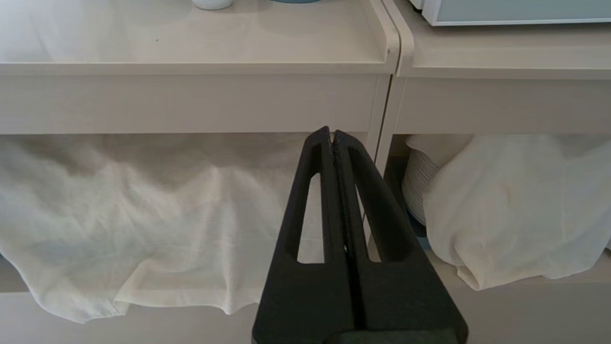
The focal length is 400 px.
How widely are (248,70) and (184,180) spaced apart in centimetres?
33.4

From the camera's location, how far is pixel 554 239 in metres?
0.79

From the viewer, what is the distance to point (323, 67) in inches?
17.60

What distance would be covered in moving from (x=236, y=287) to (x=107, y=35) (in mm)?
493

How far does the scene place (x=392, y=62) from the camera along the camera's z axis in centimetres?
44.5

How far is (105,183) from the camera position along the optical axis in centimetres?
71.5

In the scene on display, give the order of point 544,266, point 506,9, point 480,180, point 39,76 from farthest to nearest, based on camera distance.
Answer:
point 544,266 > point 480,180 > point 506,9 > point 39,76

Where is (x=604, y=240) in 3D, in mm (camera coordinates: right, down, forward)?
(602, 137, 815)

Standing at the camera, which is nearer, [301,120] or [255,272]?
[301,120]

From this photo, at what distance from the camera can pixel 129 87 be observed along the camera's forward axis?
451mm

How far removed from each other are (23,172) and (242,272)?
450mm

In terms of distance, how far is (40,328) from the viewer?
2.777ft

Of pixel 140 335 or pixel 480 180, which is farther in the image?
pixel 140 335

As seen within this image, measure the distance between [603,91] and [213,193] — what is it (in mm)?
591

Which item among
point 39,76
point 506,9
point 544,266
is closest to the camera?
point 39,76

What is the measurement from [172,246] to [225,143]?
224mm

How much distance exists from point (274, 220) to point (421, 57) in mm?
397

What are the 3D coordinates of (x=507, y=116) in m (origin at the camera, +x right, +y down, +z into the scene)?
(0.257, -0.071, 0.509)

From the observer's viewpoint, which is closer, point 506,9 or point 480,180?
point 506,9

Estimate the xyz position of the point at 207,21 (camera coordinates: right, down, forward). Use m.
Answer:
(-0.129, -0.197, 0.514)

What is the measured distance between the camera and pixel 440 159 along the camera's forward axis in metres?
0.74

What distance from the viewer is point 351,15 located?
53.8 cm

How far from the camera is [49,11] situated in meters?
0.52
